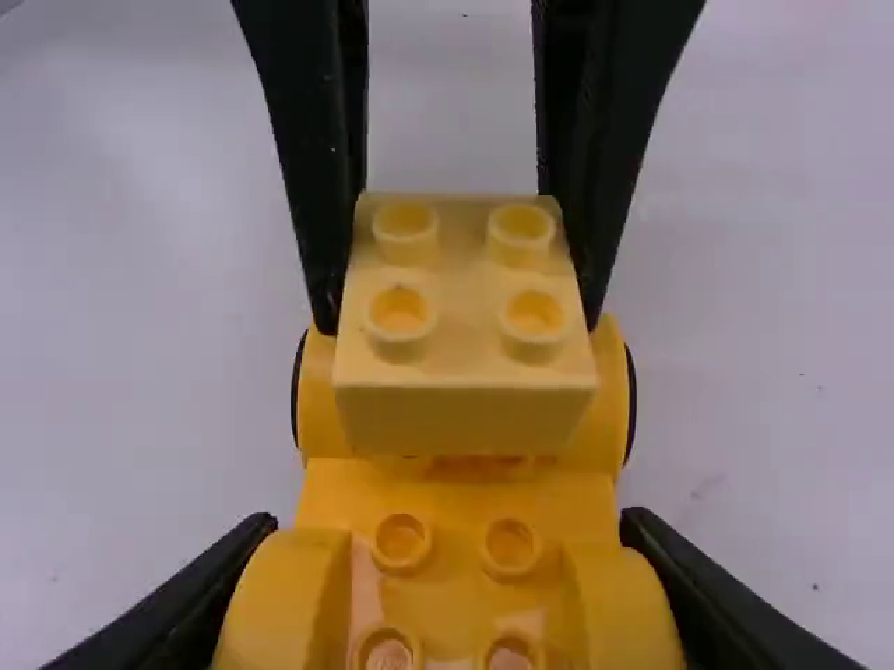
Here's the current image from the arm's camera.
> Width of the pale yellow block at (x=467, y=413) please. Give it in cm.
3.2
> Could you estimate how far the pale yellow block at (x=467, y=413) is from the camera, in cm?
7.0
